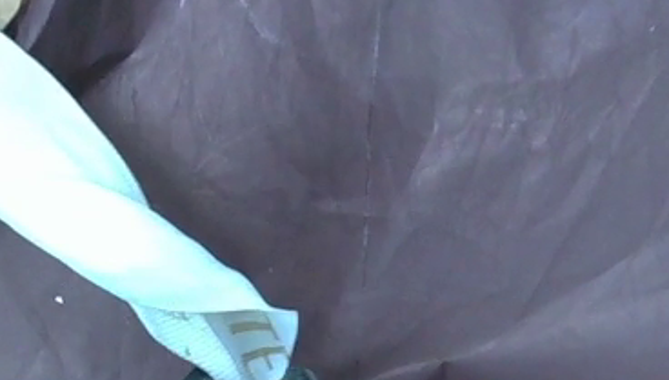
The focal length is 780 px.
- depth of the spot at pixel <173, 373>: 18.9 centimetres
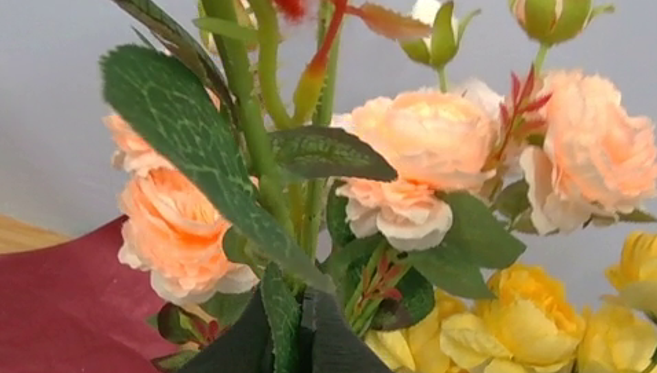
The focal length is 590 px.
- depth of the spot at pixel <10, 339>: 59.3 centimetres
